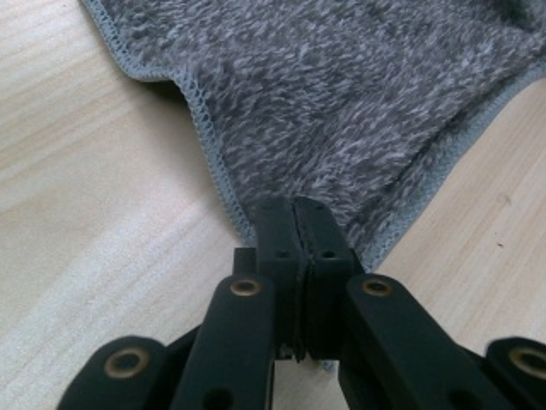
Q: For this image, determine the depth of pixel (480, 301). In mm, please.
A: 130 millimeters or so.
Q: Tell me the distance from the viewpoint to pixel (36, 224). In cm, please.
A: The camera is 10.1 centimeters from pixel (36, 224).
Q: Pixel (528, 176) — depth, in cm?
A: Pixel (528, 176) sits about 15.9 centimeters away.
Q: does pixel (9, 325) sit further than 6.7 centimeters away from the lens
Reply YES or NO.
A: YES.
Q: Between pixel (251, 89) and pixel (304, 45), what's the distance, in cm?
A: approx 3.8 centimeters
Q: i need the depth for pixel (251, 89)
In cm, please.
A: It's roughly 12.1 centimeters from the lens.
